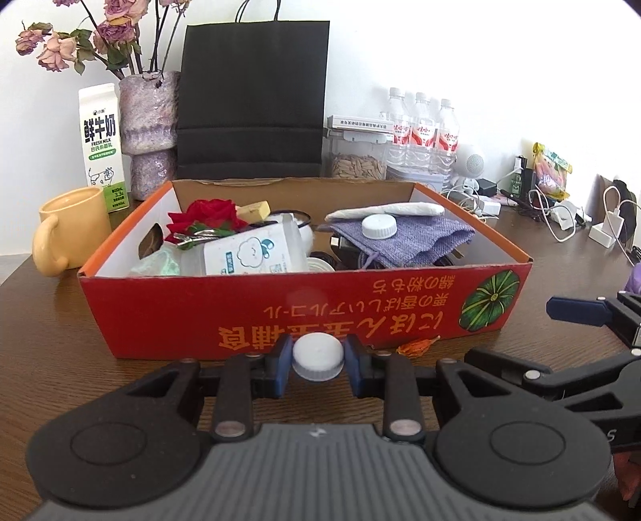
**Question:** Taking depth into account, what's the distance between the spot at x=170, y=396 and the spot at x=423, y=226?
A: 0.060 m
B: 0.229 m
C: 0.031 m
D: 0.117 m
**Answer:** B: 0.229 m

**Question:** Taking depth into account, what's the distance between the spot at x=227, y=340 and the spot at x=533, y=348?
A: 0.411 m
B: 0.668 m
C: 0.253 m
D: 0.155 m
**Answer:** C: 0.253 m

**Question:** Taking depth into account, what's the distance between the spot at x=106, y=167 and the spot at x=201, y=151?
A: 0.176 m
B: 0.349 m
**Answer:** A: 0.176 m

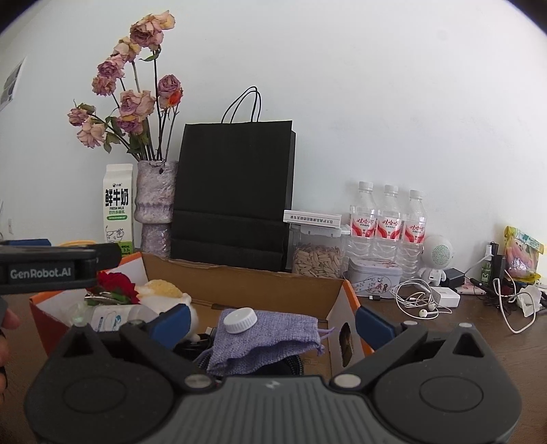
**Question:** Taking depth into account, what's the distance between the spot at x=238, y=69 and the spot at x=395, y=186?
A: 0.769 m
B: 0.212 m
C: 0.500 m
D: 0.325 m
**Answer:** C: 0.500 m

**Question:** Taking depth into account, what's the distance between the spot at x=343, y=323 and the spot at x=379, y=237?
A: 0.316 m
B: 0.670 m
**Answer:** A: 0.316 m

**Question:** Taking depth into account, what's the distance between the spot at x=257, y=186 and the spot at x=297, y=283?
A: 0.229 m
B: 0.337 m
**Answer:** A: 0.229 m

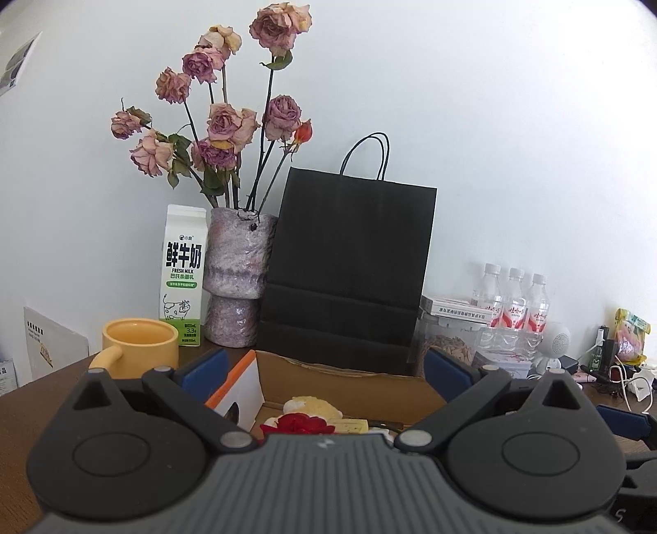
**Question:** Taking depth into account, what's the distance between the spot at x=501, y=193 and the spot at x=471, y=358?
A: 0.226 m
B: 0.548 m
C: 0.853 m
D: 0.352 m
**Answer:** D: 0.352 m

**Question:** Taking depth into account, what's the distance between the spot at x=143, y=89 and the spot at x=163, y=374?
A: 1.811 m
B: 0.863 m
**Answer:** B: 0.863 m

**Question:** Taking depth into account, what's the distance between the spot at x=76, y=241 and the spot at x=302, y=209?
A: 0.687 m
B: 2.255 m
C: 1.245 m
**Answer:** A: 0.687 m

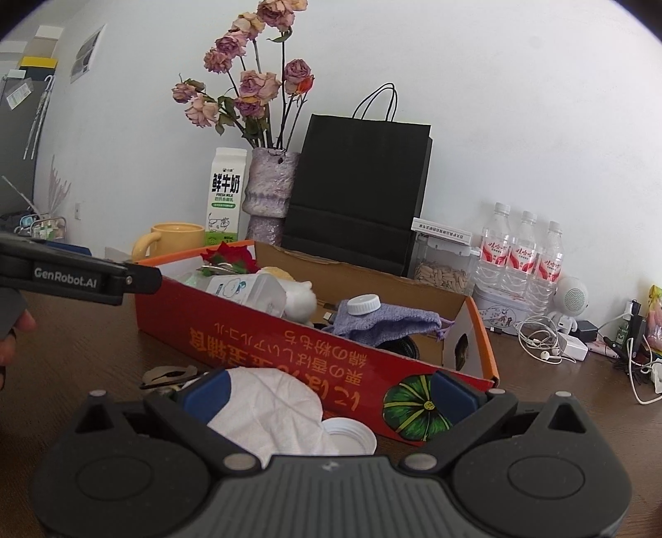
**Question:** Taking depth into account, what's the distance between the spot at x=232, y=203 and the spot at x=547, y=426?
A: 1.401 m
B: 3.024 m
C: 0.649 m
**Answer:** C: 0.649 m

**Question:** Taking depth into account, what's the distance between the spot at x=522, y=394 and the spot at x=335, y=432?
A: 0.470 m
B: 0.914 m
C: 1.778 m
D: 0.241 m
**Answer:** D: 0.241 m

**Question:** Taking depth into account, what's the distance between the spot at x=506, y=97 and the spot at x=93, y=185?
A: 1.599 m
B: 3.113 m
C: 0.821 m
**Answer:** A: 1.599 m

